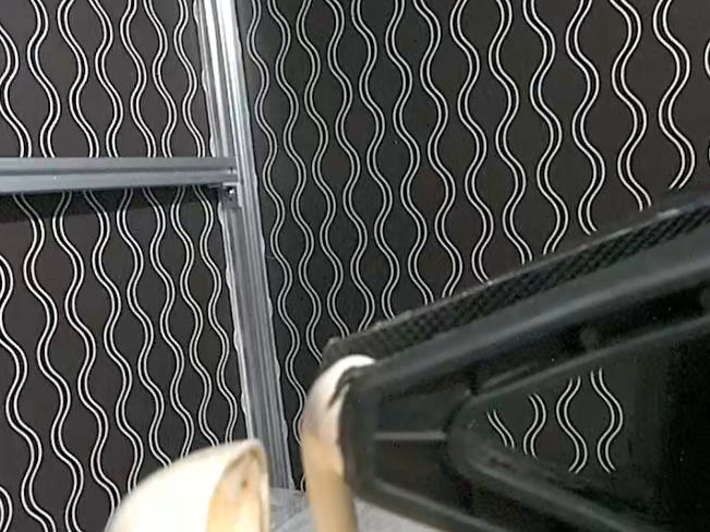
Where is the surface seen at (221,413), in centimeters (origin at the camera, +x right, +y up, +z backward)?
(-17.5, -18.2, -95.5)

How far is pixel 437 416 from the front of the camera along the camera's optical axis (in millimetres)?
93

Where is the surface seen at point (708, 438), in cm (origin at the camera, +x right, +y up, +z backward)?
(5.5, -2.5, -11.2)

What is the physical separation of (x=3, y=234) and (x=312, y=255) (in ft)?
1.22

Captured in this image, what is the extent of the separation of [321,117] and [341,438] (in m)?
0.86

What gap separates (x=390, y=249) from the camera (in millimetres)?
889

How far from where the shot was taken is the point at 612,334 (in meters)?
0.09

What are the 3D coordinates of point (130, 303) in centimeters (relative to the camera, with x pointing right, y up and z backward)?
(-25.9, -4.2, -84.6)

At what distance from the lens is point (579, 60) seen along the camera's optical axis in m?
0.74

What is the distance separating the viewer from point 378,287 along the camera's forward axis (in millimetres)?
905

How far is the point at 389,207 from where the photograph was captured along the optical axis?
0.89 m

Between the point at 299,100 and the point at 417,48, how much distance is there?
0.18 metres

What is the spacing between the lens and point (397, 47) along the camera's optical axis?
0.85m

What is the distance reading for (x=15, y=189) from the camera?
70.2 centimetres

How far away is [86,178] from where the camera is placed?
2.527 feet

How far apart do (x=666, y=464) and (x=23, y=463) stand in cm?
72.3

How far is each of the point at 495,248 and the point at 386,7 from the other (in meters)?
0.29
